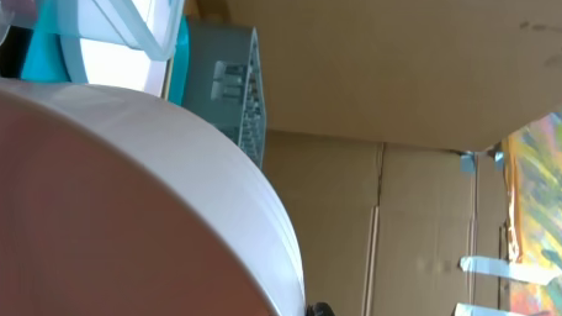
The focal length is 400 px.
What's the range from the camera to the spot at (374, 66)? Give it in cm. 79.0 cm.
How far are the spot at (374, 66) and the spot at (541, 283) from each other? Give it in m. 0.855 m.
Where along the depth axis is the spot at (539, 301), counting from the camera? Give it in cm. 109.6 cm.
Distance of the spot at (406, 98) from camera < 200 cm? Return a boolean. True
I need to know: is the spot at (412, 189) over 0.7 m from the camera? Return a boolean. True
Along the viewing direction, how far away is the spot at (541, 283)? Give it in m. 1.105 m.
